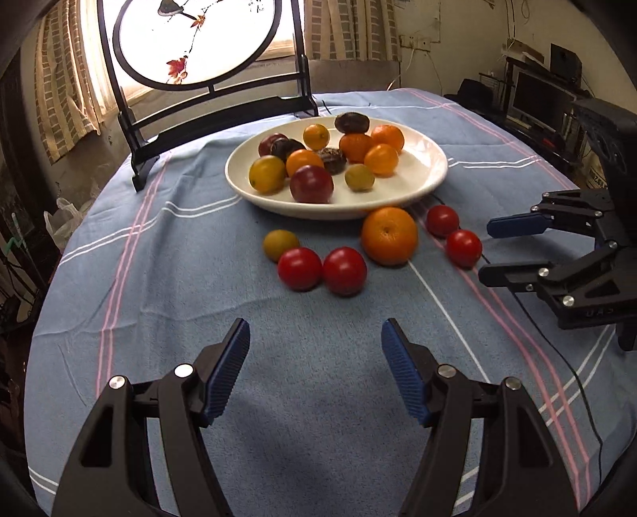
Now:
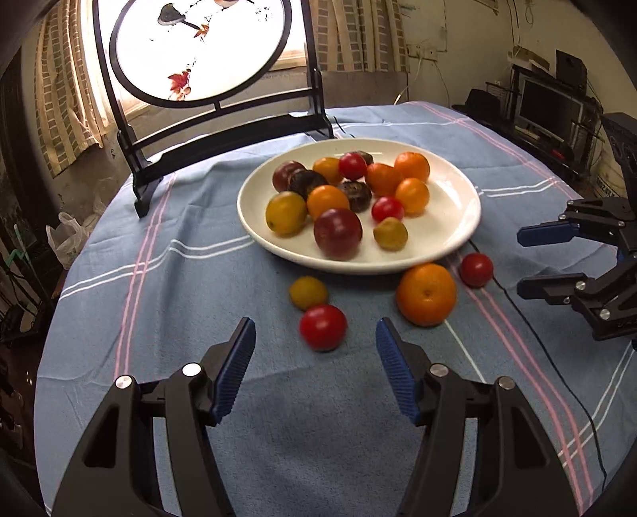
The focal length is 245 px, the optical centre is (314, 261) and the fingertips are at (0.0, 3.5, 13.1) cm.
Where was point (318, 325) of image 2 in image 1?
[293, 263]
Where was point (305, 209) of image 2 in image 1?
[284, 170]
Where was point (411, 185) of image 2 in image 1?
[381, 149]
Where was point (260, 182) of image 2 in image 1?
[247, 152]
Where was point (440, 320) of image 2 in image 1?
[404, 260]
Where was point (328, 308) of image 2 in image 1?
[303, 249]
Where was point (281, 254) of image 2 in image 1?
[260, 203]
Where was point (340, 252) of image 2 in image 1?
[312, 199]
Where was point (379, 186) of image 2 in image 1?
[352, 151]
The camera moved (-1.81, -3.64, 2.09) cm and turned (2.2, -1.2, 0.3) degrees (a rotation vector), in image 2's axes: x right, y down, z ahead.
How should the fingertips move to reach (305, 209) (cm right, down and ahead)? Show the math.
Match in image 1: (284, 170)
Lens distortion: too large to triangulate
Depth: about 22.2 cm
Right of the camera = (x - centre x) * depth / focal length = (305 - 314) * 22.2 / 245 = -0.8 cm
Down from the camera = (y - centre y) * depth / focal length = (209 - 261) * 22.2 / 245 = -4.7 cm
From the fingertips = (right, down, depth) - fingertips = (-0.8, -4.7, 22.2) - (0.0, 3.5, 13.1) = (-0.8, -8.2, 9.1) cm
Is that point where the fingertips would close? no
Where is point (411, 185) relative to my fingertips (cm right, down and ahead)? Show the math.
Match in image 1: (381, 149)
Lens distortion: significant, but it mostly cancels in the depth
Without the rotation = (381, 149) rotated by (-2.2, 1.2, -0.3) degrees = (385, 159)
Parallax in x = 385 - 411 = -26 px
Pixels from centre = 385 - 314 = 71 px
Depth = (focal length * move right - pixels from centre * move ahead) / parallax = (245 * (-1.81) - 71 * 2.09) / (-26) = (-443.45 - 148.39) / (-26) = -591.84 / (-26) = 22.8 cm
Right of the camera: about 9.8 cm
Down from the camera: about -7.7 cm
From the fingertips = (right, down, depth) - fingertips = (9.8, -7.7, 22.8) - (0.0, 3.5, 13.1) = (9.8, -11.2, 9.7) cm
Is that point where the fingertips would close? no
